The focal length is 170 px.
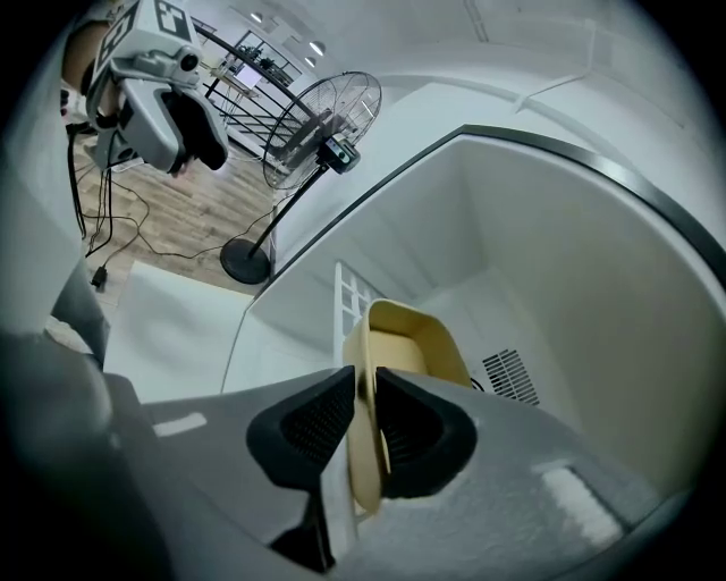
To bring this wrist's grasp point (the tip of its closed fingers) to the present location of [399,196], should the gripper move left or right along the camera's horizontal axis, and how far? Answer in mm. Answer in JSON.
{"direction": "right", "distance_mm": 44}

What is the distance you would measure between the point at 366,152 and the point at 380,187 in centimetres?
126.6

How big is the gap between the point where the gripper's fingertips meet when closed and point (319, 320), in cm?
21.3

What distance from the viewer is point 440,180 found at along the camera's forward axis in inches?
6.08

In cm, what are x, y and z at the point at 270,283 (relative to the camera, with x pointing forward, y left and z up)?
(25.5, 15.1, 0.4)

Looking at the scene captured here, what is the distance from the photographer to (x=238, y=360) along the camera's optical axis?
233 millimetres

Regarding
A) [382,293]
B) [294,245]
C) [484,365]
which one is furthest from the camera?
[294,245]

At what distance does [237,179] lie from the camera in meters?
1.485

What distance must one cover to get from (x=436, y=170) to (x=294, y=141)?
10.769ft

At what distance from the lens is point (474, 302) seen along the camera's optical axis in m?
0.231

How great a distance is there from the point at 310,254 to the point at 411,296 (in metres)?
0.174

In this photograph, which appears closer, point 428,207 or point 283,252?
point 428,207

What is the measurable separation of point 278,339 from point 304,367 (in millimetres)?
79

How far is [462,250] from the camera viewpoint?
0.219m

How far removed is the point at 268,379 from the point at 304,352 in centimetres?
10.1

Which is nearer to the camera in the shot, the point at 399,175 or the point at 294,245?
the point at 399,175

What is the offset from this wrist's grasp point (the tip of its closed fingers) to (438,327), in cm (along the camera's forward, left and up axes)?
(5.2, -8.0, 1.2)

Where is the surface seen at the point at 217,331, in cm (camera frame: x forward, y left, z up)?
(25.5, 27.3, -8.6)

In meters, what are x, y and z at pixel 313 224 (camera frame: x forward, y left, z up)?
(1.127, 0.352, 0.430)

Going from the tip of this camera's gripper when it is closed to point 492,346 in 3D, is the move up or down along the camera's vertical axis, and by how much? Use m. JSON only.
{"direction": "down", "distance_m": 0.027}

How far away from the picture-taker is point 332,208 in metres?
1.047

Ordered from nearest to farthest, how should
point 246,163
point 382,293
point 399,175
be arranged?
point 399,175 → point 382,293 → point 246,163

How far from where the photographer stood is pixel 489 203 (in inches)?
5.59

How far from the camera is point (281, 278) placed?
9.21 inches

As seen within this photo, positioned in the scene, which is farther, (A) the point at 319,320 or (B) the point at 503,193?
(A) the point at 319,320

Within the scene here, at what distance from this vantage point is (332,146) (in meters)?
0.662

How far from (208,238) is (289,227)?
66.4 centimetres
